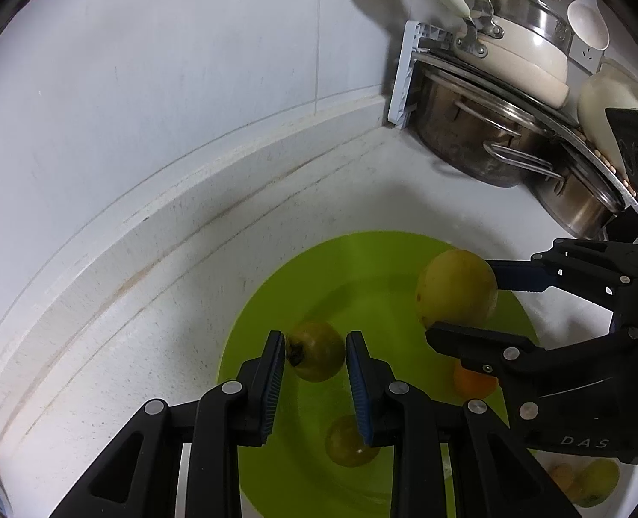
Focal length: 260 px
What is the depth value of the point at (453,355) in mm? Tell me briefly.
Depth: 106 millimeters.
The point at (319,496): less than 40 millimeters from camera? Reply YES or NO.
NO
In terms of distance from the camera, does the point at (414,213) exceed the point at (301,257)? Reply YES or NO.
YES
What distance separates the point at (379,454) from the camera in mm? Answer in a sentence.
The camera is 114 millimeters from the point at (379,454).
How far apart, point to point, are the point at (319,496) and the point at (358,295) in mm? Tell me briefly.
Best guess: 127 millimeters.
